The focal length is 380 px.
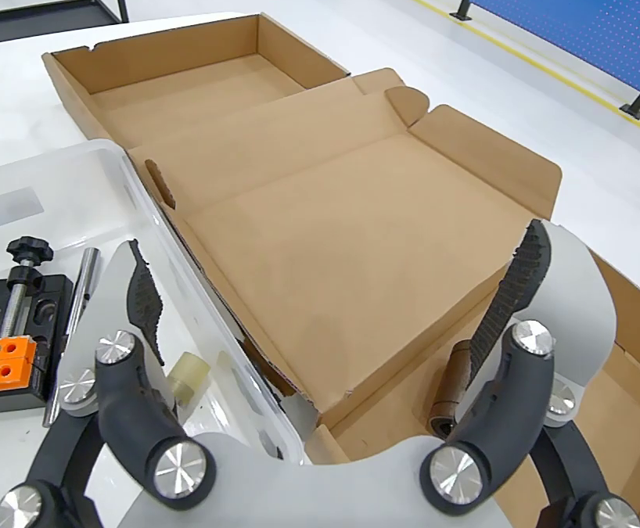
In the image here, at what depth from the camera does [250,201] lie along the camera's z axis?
0.363 m

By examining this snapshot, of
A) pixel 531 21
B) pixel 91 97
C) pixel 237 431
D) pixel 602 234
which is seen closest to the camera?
pixel 237 431

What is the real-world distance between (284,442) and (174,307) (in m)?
0.176

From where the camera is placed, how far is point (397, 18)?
2589 millimetres

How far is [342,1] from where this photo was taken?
264.3 cm

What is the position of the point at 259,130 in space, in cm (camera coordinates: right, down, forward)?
(-7.3, -14.0, 40.0)

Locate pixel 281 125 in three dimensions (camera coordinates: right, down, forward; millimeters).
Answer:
(-51, -150, 411)

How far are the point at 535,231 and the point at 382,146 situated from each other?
371 mm

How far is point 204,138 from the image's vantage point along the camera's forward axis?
376 mm

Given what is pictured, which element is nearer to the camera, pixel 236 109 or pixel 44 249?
pixel 44 249

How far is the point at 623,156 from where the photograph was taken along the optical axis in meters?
1.910

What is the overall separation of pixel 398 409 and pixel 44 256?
12.64 inches

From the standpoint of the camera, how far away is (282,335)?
27.9cm

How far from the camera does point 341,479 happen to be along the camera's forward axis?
0.212ft

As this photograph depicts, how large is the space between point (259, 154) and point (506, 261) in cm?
26.5

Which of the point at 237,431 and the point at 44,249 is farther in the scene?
the point at 44,249

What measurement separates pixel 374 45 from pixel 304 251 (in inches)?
94.50

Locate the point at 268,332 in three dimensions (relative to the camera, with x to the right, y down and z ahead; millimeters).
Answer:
(-41, 50, 280)

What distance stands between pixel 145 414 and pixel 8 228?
13.35 inches

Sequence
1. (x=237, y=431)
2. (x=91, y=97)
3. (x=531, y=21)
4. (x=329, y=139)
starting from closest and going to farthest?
(x=237, y=431), (x=329, y=139), (x=91, y=97), (x=531, y=21)

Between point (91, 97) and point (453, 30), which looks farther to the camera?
point (453, 30)

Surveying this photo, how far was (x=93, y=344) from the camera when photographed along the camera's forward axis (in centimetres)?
9.1

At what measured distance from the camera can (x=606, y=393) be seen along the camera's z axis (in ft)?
1.157
